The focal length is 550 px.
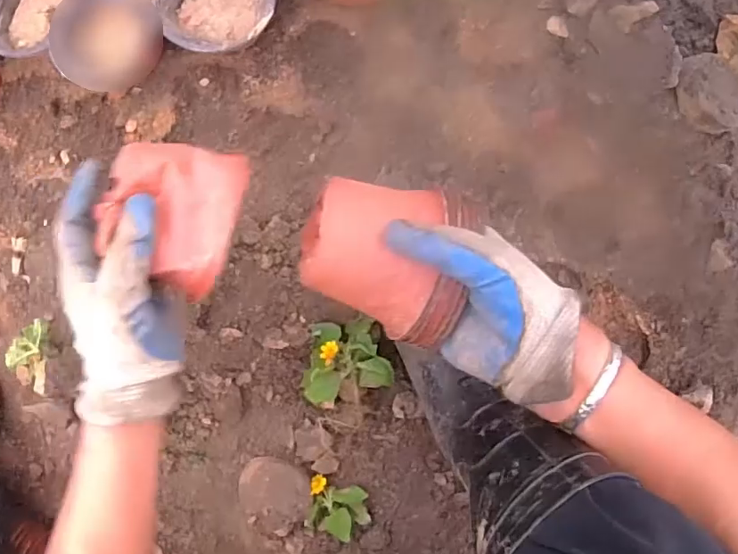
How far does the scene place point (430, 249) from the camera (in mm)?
295

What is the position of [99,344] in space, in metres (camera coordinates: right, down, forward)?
(-0.154, 0.037, 0.286)

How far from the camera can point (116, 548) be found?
286mm

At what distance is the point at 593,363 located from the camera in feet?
0.948

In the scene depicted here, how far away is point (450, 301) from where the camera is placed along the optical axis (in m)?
0.318

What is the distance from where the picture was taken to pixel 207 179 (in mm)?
307

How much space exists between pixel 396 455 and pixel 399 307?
0.234 m

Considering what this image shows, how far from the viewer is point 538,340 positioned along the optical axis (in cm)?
29.2

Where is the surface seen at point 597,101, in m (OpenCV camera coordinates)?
(0.224, -0.166, 0.466)

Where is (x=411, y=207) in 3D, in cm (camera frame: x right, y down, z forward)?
(2.7, -4.1, 32.5)

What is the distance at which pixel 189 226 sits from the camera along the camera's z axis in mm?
303

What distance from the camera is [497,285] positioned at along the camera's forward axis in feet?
0.942

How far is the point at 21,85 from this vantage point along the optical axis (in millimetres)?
484
